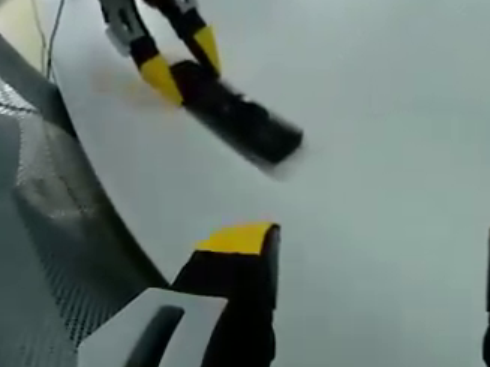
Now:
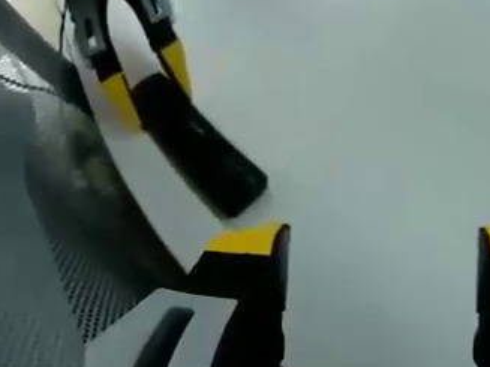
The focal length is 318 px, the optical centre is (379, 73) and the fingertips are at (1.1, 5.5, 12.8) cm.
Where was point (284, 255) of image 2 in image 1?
[274, 255]
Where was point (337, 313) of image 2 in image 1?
[329, 313]
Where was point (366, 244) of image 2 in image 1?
[354, 245]
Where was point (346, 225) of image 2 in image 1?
[334, 226]
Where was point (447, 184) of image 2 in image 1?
[431, 187]
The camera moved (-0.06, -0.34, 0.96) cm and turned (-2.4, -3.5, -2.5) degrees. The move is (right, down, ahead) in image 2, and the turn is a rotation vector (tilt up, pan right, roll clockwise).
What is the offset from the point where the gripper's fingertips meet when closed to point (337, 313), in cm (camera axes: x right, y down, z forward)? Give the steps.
In image 1: (329, 313)
Lens distortion: large, but it mostly cancels out here
With the camera's turn undone = (329, 313) rotated by (2.4, 3.5, 2.5) degrees = (340, 289)
Disparity in y = 289 - 313 = -24 px
Pixels from centre = 289 - 73 = 216 px
Depth = (focal length · move down - pixels from centre · move ahead) / disparity = (318 · (-0.34) - 216 · 0.96) / (-24) = (-108.12 - 207.36) / (-24) = -315.48 / (-24) = 13.1 cm
Right of the camera ≈ -2.2 cm
Down from the camera ≈ 12.6 cm
Offset = (right, down, depth) - fingertips = (-2.2, 12.6, 13.1) - (1.1, 5.5, 12.8) = (-3.3, 7.1, 0.3) cm
Would closing now pinch that exact spot? no
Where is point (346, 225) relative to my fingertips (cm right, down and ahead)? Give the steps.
In image 1: (334, 226)
Lens distortion: too large to triangulate
Depth by eye ≈ 17.8 cm
Right of the camera ≈ -2.0 cm
Down from the camera ≈ 9.3 cm
Offset = (right, down, depth) - fingertips = (-2.0, 9.3, 17.8) - (1.1, 5.5, 12.8) = (-3.1, 3.8, 5.0) cm
Would closing now pinch that exact spot? no
